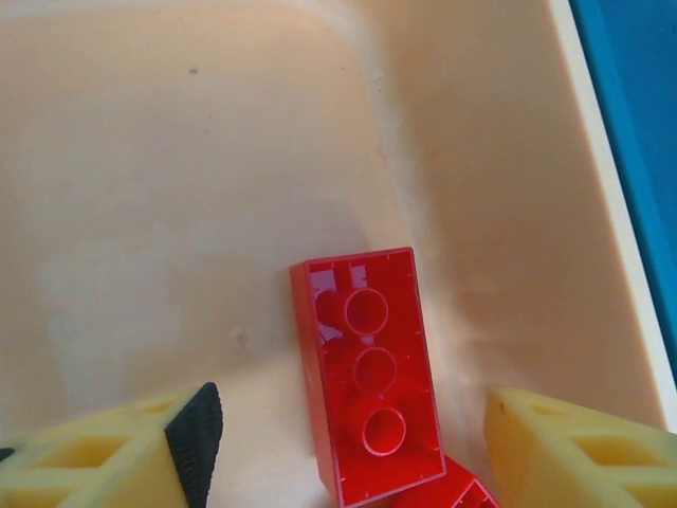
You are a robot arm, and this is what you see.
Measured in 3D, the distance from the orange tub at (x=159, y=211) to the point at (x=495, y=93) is 3.7in.
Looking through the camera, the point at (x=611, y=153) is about 3.4in away.
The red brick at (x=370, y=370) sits 4.3in from the camera.
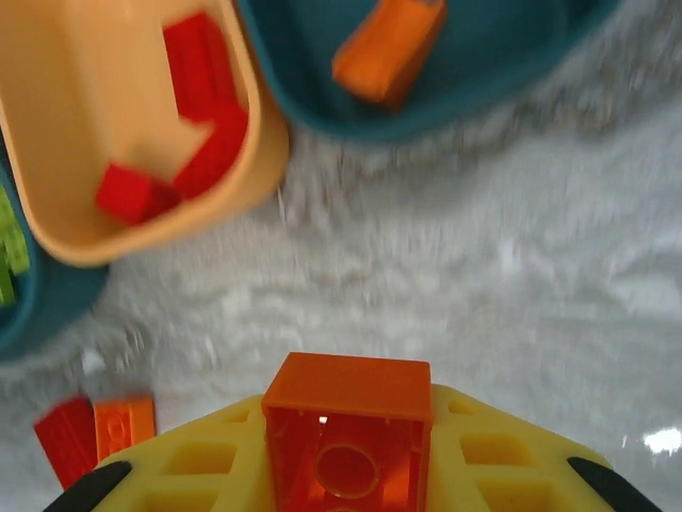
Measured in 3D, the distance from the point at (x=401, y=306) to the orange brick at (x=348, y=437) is 6.7in.
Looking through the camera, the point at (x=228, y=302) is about 10.9in away.
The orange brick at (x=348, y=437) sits 3.0in from the camera.
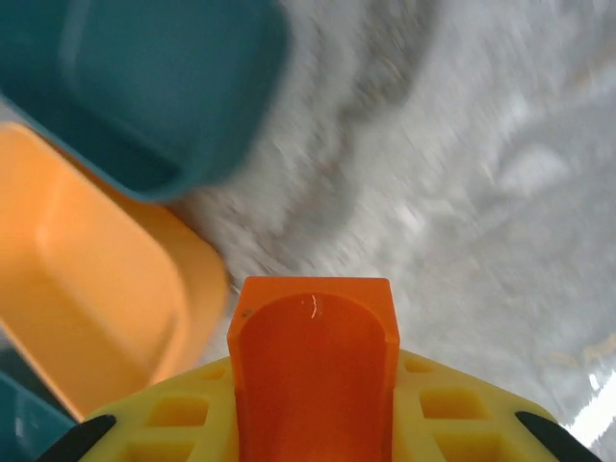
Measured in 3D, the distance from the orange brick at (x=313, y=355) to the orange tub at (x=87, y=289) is 13.7in.
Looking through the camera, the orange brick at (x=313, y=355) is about 3.3in away.
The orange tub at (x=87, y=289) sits 14.0in from the camera.
